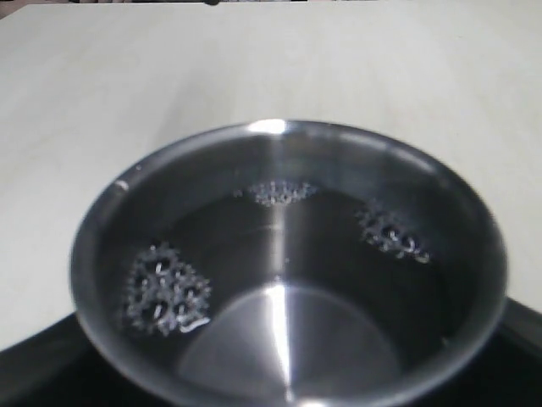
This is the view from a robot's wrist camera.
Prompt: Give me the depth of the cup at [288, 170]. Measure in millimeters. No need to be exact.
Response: Approx. 139 millimeters

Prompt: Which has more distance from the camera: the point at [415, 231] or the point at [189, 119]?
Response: The point at [189, 119]

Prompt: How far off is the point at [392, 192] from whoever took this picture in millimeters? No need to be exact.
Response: Approx. 125 millimeters

